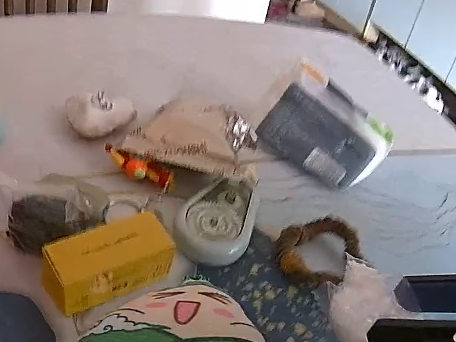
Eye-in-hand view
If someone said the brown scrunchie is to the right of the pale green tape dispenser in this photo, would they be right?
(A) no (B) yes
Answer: B
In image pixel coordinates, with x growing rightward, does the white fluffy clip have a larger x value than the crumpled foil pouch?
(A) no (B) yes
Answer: A
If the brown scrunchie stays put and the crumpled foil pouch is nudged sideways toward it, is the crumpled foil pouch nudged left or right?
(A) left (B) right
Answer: B
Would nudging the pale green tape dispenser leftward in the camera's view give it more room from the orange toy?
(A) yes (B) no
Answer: B
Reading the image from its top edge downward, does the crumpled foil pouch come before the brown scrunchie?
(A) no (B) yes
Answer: B
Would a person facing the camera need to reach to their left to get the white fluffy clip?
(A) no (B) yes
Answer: A
